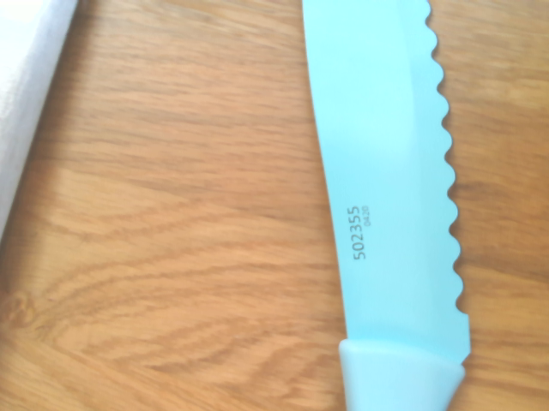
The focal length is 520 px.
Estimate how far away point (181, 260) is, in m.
0.15
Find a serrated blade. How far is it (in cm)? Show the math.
Location: (386, 171)
Endpoints: (331, 210), (449, 197)
Size in the image = sqrt((449 - 331)**2 + (210 - 197)**2) = 119 px
True size ~ 3.2 cm
Depth = focal length * true size / size in the image = 520 * 3.2 / 119 = 14.0 cm
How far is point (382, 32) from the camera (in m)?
0.14
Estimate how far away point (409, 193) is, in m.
0.14
